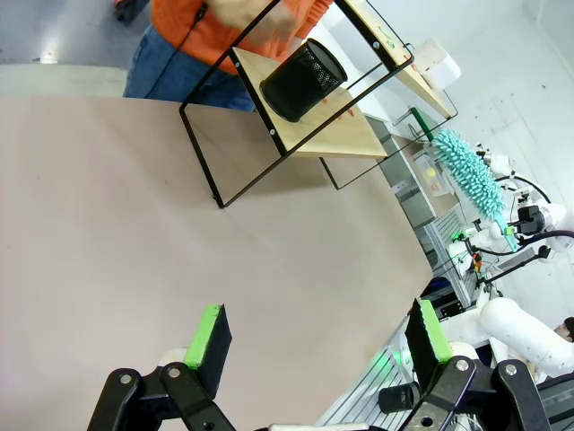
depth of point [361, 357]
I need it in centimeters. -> 62.4cm
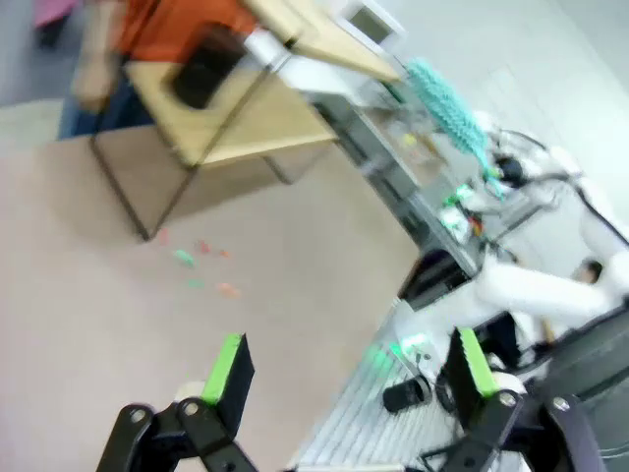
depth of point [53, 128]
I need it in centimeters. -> 121.3cm
